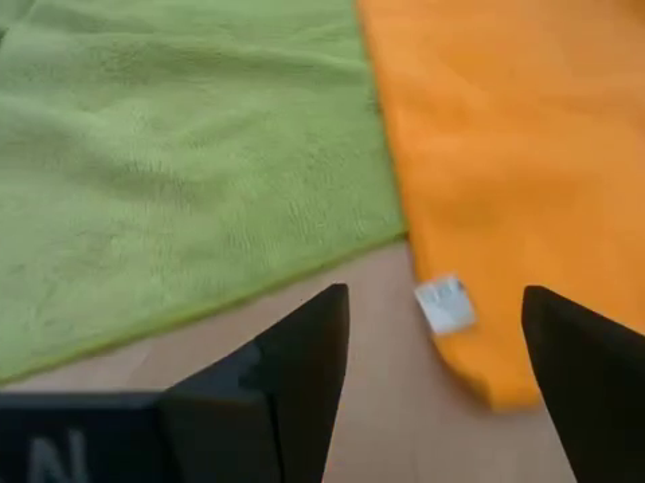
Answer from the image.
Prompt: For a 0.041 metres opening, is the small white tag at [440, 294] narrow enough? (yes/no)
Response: Yes.

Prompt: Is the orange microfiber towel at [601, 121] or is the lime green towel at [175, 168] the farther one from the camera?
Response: I think the orange microfiber towel.

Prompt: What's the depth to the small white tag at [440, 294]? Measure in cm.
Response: Close to 17.6 centimetres.

